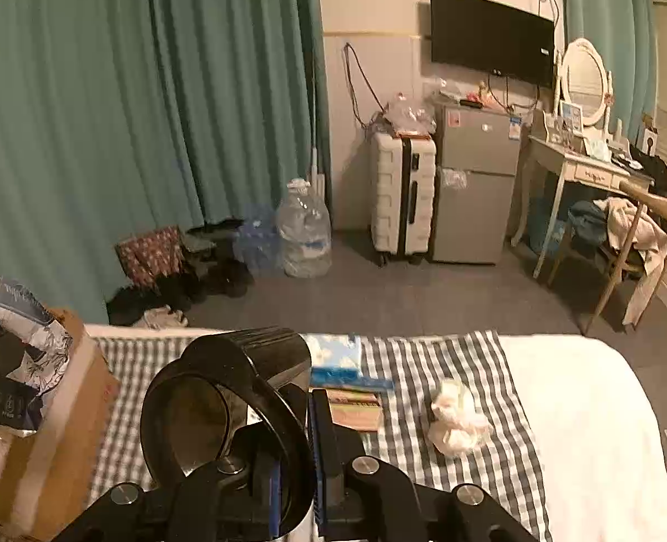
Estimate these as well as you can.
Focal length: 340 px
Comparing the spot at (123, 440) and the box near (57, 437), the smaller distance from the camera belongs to the box near (57, 437).
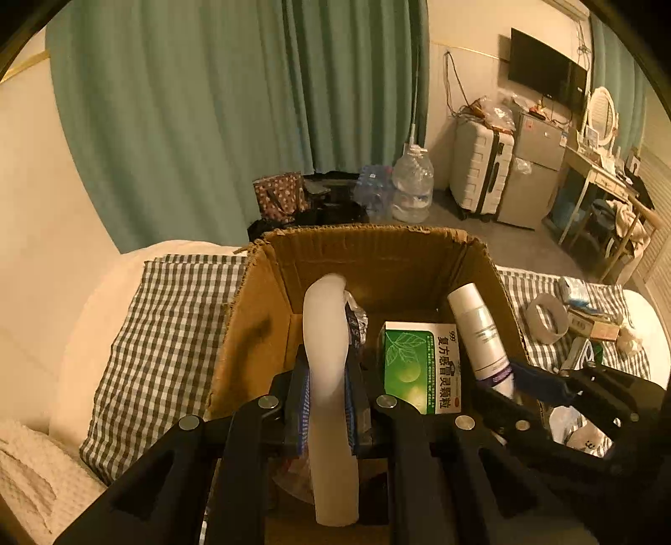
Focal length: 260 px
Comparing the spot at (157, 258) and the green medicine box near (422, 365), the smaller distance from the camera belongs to the green medicine box near (422, 365).
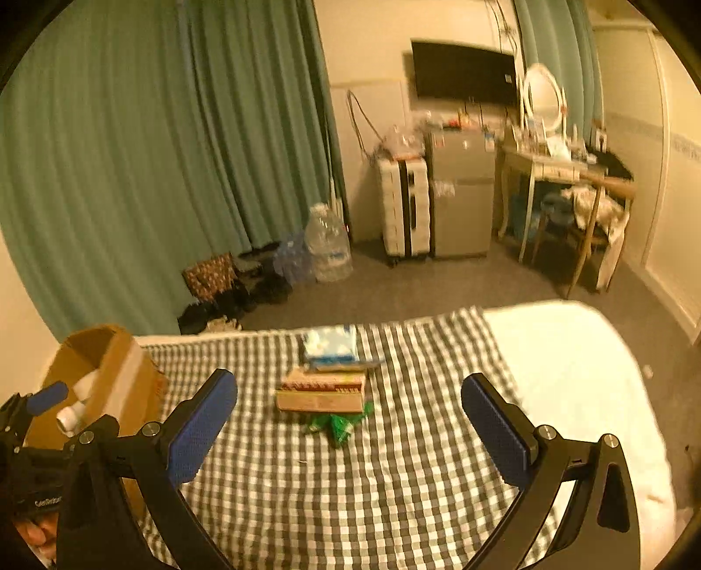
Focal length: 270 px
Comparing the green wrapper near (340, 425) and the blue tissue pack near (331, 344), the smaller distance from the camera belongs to the green wrapper.
